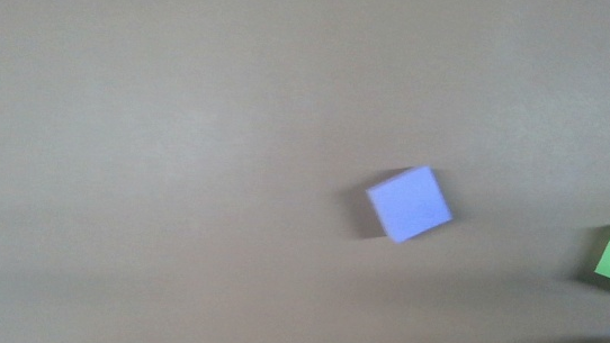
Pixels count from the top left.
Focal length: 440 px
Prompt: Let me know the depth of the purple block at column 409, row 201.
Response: Roughly 434mm.

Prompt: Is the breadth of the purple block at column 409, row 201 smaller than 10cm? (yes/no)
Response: Yes.

